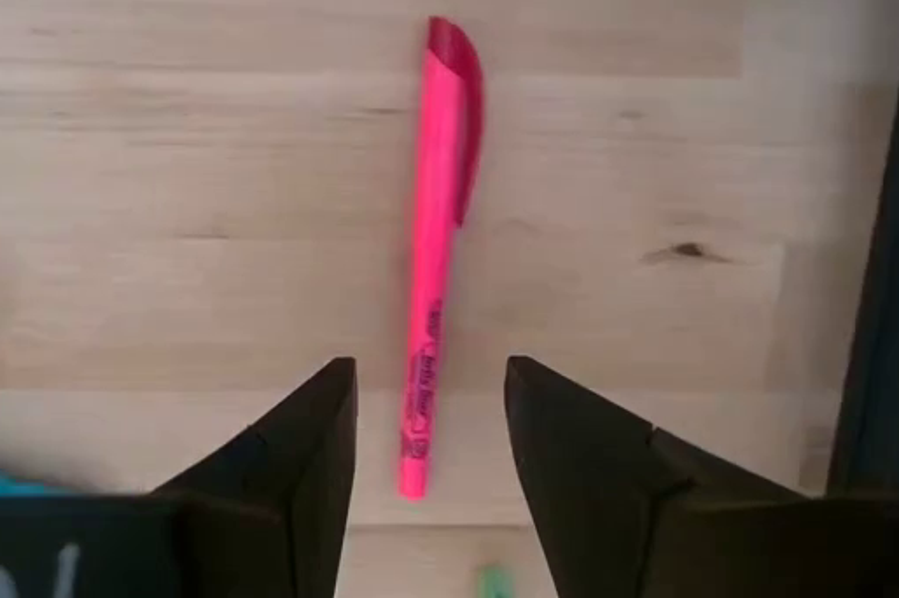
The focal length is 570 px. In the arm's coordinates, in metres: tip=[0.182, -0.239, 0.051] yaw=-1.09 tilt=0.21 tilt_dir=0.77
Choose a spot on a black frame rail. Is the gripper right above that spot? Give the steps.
Black frame rail: pixel (889, 247)
Spot straight below the gripper: (431, 325)
Error right in the picture ≈ 0.135 m
Error up in the picture ≈ 0.022 m
Picture right, in the arm's axes = (cos(yaw), sin(yaw)) = (cos(-1.09), sin(-1.09)) = (0.462, -0.887)
Picture up, in the arm's axes = (-sin(yaw), cos(yaw)) = (0.887, 0.462)
Move = error right · picture right + error up · picture up = 0.135 · (0.462, -0.887) + 0.022 · (0.887, 0.462) = (0.082, -0.110) m
New position = tip + move = (0.182, -0.239) + (0.082, -0.110) = (0.264, -0.349) m
Length of the move = √(0.082² + (-0.110)²) = 0.137 m
Lined up (within 0.02 m)? 0.137 ≥ 0.02, so no
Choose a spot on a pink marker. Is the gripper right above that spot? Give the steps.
Pink marker: pixel (439, 247)
Spot straight below the gripper: (431, 325)
Error right in the picture ≈ 0.002 m
Error up in the picture ≈ 0.023 m
Picture right, in the arm's axes = (cos(yaw), sin(yaw)) = (cos(-1.09), sin(-1.09)) = (0.462, -0.887)
Picture up, in the arm's axes = (-sin(yaw), cos(yaw)) = (0.887, 0.462)
Move = error right · picture right + error up · picture up = 0.002 · (0.462, -0.887) + 0.023 · (0.887, 0.462) = (0.021, 0.009) m
New position = tip + move = (0.182, -0.239) + (0.021, 0.009) = (0.203, -0.230) m
Length of the move = √(0.021² + 0.009²) = 0.023 m
Lined up (within 0.02 m)? 0.023 ≥ 0.02, so no
